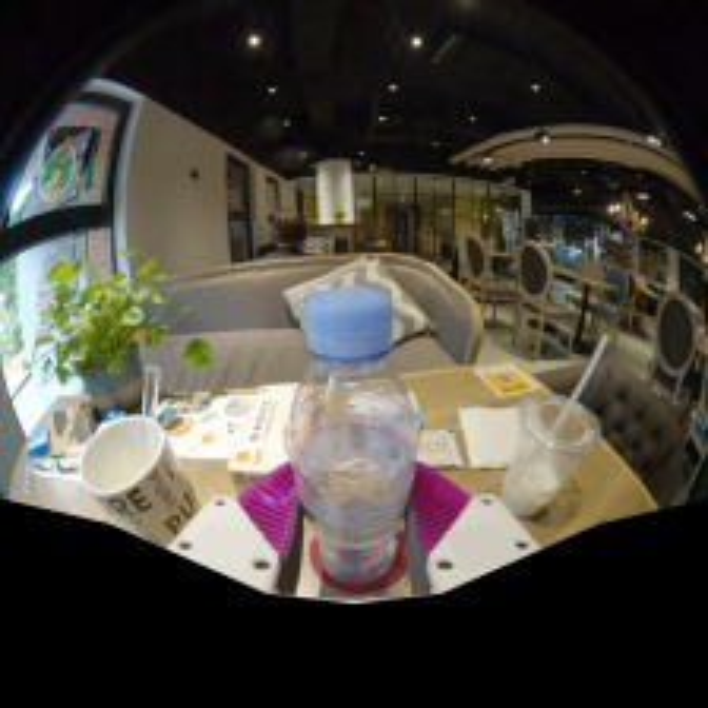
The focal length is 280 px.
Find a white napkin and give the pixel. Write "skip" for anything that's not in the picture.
(491, 434)
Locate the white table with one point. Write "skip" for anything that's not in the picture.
skip
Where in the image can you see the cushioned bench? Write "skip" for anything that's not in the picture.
(447, 305)
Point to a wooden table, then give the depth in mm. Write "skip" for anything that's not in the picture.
(444, 406), 393 mm
